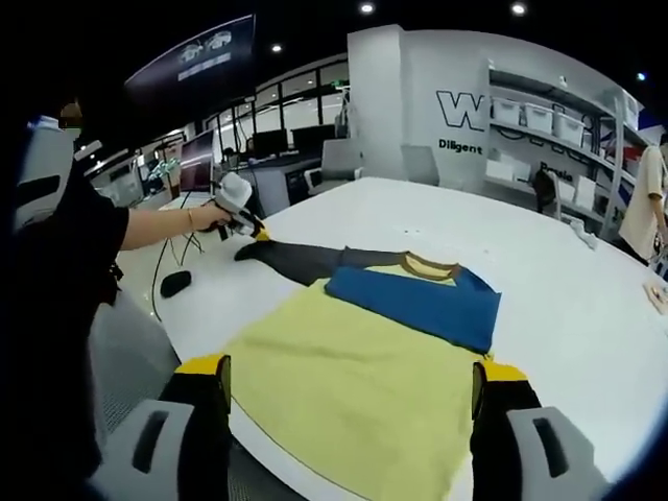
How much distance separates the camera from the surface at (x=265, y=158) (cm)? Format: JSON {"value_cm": 256.6}
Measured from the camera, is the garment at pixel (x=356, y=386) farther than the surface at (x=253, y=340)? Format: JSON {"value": false}
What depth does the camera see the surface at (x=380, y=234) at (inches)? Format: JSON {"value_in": 23.1}
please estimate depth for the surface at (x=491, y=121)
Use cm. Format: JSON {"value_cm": 130.7}
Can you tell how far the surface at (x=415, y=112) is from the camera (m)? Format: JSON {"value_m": 2.103}
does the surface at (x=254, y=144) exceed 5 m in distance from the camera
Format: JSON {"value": false}
